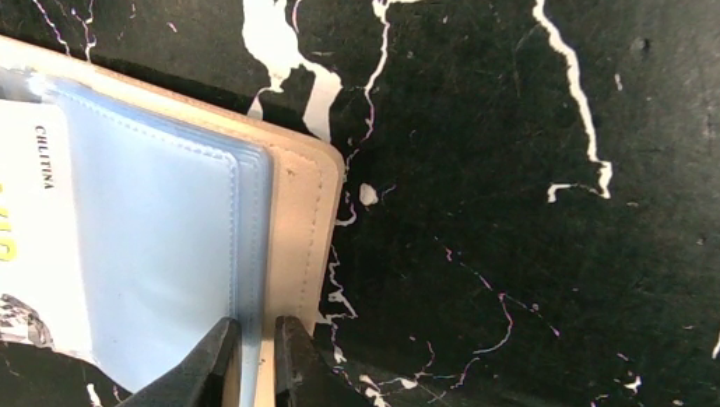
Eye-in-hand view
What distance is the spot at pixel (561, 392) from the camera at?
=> 5.3 inches
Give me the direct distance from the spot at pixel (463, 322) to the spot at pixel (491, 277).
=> 0.5 inches
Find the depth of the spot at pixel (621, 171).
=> 4.2 inches
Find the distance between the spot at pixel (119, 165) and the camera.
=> 5.2 inches
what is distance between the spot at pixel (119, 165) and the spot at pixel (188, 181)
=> 0.7 inches
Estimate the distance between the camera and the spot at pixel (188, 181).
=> 5.0 inches
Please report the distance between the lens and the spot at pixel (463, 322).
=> 5.2 inches
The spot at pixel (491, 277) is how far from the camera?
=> 4.9 inches
